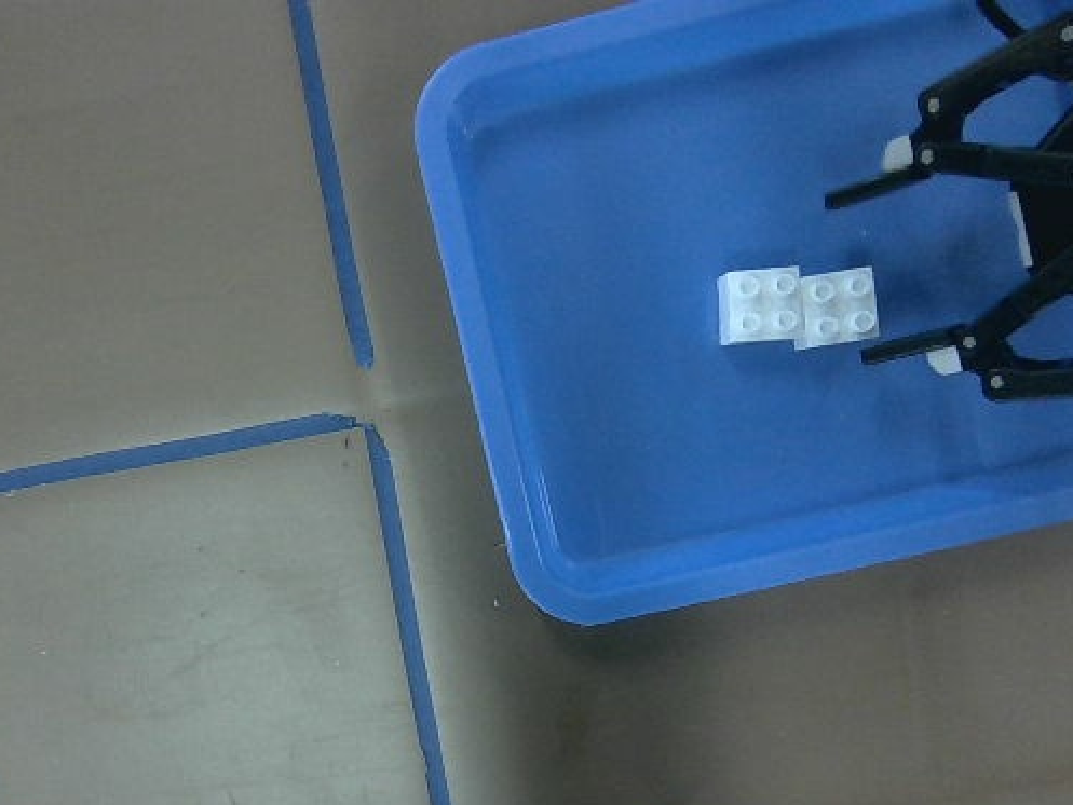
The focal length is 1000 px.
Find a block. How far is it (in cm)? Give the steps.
Pixel: (758, 301)
Edge pixels: (719, 308), (799, 302)
Apparent span = sqrt((799 - 719)^2 + (308 - 302)^2) = 80 px
Actual span: about 3.6 cm
Depth = focal length * actual span / apparent span = 1000 * 3.6 / 80 = 45.0 cm
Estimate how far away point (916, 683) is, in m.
0.488
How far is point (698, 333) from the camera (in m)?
0.478
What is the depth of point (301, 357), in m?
0.491
